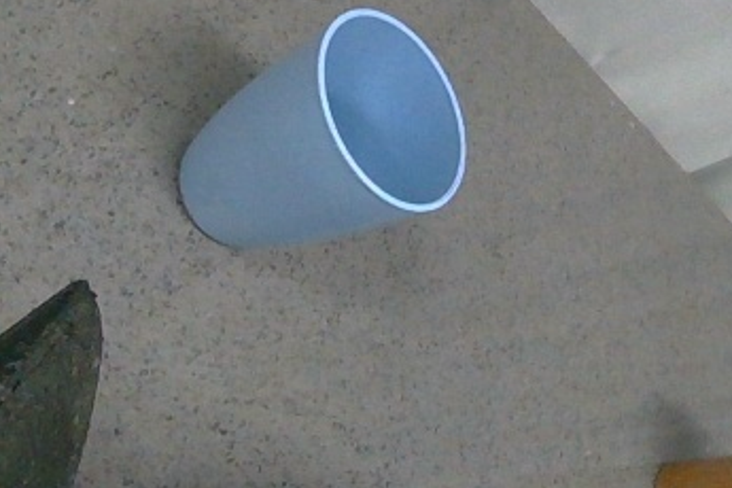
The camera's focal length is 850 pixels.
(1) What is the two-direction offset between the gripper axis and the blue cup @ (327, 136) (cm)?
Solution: left by 2.3, down by 6.7
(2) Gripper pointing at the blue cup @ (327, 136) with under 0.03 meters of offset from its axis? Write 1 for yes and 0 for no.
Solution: 0
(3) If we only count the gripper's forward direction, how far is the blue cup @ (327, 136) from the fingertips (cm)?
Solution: 17.1
